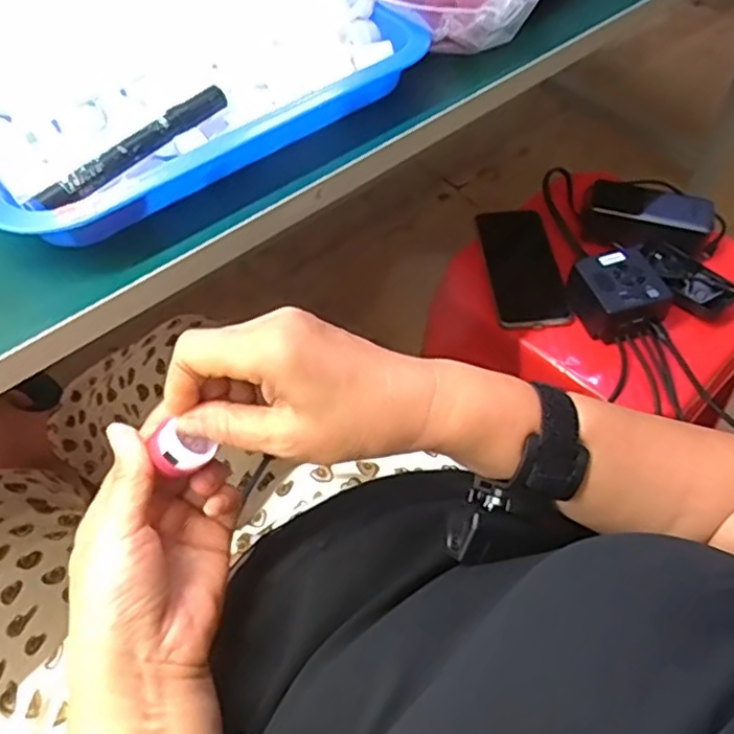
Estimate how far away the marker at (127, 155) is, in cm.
36.6
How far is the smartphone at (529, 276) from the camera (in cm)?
68.5
